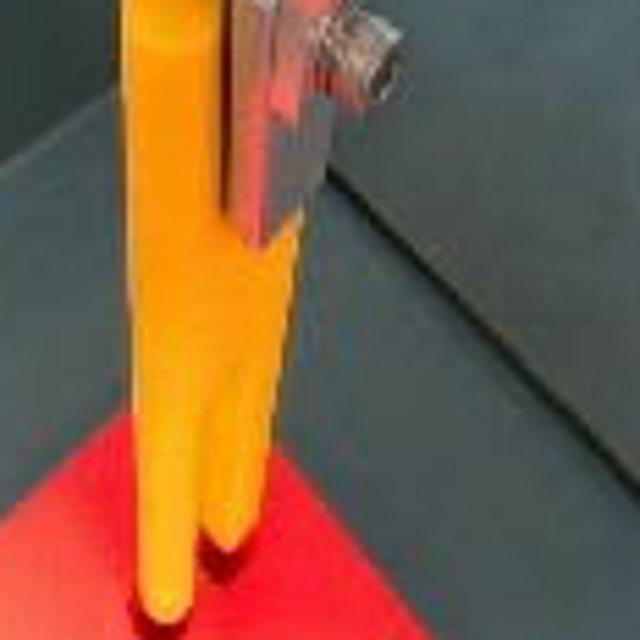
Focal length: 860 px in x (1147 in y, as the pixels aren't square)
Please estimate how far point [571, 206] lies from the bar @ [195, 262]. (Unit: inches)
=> Approx. 9.5 in
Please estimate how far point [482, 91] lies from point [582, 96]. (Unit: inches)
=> Approx. 1.5 in
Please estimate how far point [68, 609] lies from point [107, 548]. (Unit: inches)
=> Approx. 0.7 in
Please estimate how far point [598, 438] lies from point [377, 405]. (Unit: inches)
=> Approx. 3.4 in
